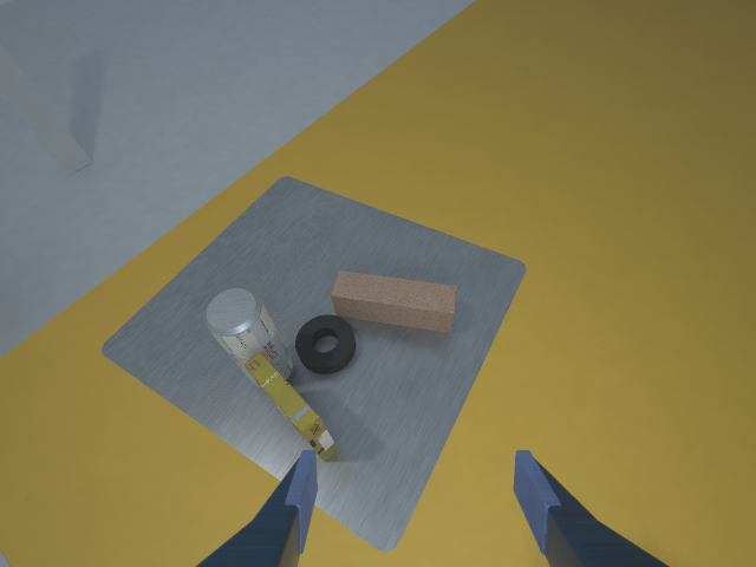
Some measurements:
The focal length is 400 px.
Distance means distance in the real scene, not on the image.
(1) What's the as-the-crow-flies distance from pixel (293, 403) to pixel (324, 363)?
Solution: 11.9 cm
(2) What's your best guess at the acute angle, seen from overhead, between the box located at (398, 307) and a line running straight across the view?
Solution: 12 deg
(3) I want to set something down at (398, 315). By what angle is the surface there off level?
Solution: 90 deg
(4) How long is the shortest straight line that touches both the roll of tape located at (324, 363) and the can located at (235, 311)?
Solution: 0.8 cm
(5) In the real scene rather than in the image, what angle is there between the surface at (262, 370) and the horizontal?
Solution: 0 deg
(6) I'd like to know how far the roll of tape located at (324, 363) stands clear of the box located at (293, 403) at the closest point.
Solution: 3.5 cm
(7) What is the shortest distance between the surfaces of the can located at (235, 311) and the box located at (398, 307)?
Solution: 7.4 cm
